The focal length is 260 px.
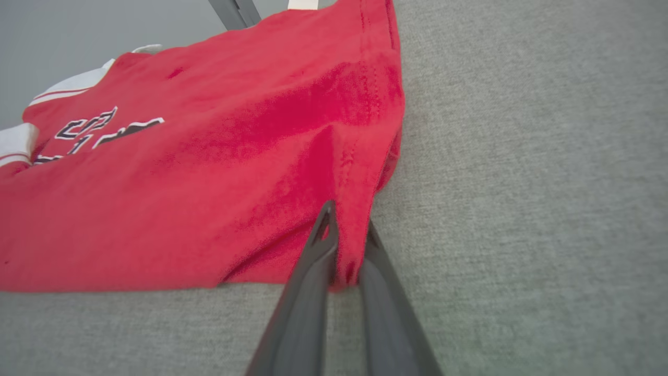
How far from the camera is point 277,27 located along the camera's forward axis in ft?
0.68

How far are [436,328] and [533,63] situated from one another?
133 millimetres

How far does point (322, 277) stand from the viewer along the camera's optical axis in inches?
2.79

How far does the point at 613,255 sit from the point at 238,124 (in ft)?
0.52

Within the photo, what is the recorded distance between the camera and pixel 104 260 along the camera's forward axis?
12.0 cm

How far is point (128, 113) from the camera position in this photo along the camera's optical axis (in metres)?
0.19

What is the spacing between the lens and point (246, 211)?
0.365 ft

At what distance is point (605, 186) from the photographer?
8.9 centimetres

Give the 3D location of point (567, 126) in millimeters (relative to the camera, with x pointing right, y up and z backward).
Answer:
(97, 26, -103)

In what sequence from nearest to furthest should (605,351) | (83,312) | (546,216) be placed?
(605,351) < (546,216) < (83,312)

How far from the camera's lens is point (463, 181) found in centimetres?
10.2

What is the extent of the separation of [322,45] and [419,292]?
0.517 feet

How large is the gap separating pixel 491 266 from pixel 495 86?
0.285 feet

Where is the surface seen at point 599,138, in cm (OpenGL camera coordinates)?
(10.6, 1.9, -9.7)

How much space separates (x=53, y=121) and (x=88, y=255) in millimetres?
214

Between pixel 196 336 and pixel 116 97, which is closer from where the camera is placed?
pixel 196 336

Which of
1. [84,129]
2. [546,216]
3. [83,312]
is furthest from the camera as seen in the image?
[84,129]

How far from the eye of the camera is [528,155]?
0.331ft

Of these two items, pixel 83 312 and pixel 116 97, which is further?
pixel 116 97

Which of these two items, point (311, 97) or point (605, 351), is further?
point (311, 97)

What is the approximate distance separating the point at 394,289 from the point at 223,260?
7.3 cm

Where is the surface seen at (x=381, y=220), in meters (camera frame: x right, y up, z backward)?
(0.019, -0.013, -0.102)

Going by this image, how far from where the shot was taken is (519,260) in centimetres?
8.5
